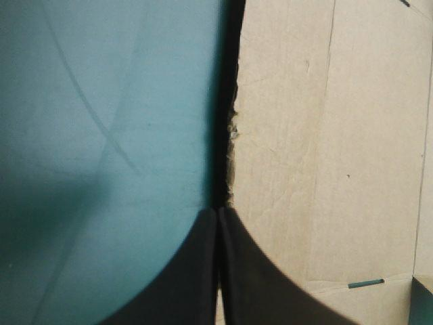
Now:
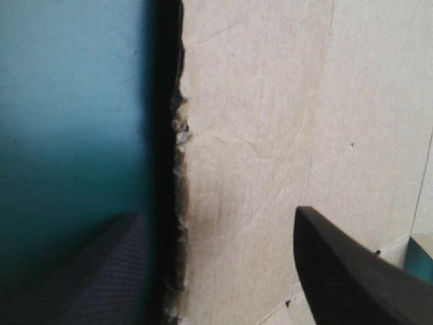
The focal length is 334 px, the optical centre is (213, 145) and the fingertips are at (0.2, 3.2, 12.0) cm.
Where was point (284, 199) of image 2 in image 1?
[296, 200]
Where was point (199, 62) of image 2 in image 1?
[244, 95]
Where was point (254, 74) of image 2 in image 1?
[275, 108]
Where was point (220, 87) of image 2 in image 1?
[255, 111]
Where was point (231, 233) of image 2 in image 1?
[260, 209]
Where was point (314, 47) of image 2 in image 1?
[314, 100]
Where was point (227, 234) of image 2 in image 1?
[257, 209]
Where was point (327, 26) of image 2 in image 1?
[323, 89]
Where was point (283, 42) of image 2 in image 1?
[293, 93]
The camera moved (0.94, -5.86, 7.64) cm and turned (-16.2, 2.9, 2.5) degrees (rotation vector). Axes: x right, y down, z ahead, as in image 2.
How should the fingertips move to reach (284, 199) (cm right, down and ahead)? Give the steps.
Match in image 1: (296, 200)
Lens distortion: small
Corrected for the turn = (296, 200) rotated by (16.2, -2.9, -2.5) degrees = (278, 102)
Parallax in y = 102 − 199 = -97 px
Pixels from centre = 102 − 145 = -43 px
Depth = (focal length × move down − pixels from centre × move ahead) / parallax = (334 × (-5.86) − (-43) × 7.64) / (-97) = (-1957.24 − (-328.52)) / (-97) = -1628.72 / (-97) = 16.8 cm
Right of the camera = (x − centre x) × depth / focal length = (284 − 213) × 16.8 / 334 = 3.6 cm
Down from the camera = (y − centre y) × depth / focal length = (199 − 145) × 16.8 / 334 = 2.7 cm
From the fingertips = (right, down, depth) − fingertips = (3.6, 2.7, 16.8) − (0.2, 3.2, 12.0) = (3.4, -0.5, 4.8) cm
Is that point where the fingertips would close? no
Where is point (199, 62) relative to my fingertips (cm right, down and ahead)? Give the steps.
Match in image 1: (244, 95)
Lens distortion: small
Corrected for the turn = (244, 95) rotated by (16.2, -2.9, -2.5) degrees = (224, -9)
Parallax in y = -9 − 62 = -71 px
Pixels from centre = -9 − 145 = -154 px
Depth = (focal length × move down − pixels from centre × move ahead) / parallax = (334 × (-5.86) − (-154) × 7.64) / (-71) = (-1957.24 − (-1176.56)) / (-71) = -780.68 / (-71) = 11.0 cm
Right of the camera = (x − centre x) × depth / focal length = (199 − 213) × 11.0 / 334 = -0.5 cm
Down from the camera = (y − centre y) × depth / focal length = (62 − 145) × 11.0 / 334 = -2.7 cm
From the fingertips = (right, down, depth) − fingertips = (-0.5, -2.7, 11.0) − (0.2, 3.2, 12.0) = (-0.7, -5.9, -1.0) cm
Is that point where the fingertips would close? no
